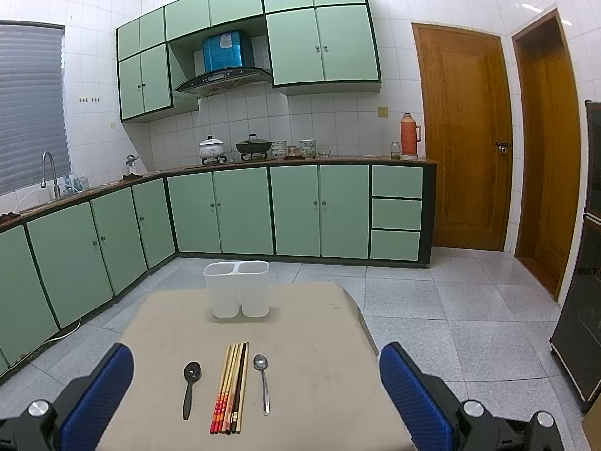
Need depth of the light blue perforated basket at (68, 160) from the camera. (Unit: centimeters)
I can't see the light blue perforated basket here.
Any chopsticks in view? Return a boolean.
True
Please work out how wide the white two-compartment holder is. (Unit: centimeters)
About 14.7 cm, judging by the image.
